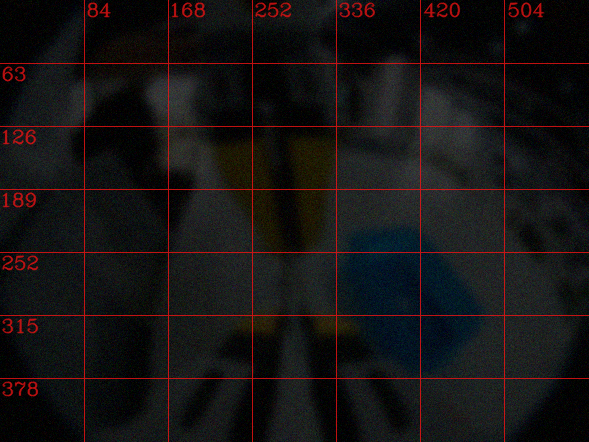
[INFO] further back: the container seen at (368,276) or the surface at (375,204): the surface at (375,204)
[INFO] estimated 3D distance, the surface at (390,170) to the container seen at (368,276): 0.57 meters
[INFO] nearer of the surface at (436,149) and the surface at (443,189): the surface at (443,189)
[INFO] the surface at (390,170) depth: 0.62 meters
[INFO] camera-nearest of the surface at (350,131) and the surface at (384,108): the surface at (350,131)
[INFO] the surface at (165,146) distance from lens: 2.90 meters
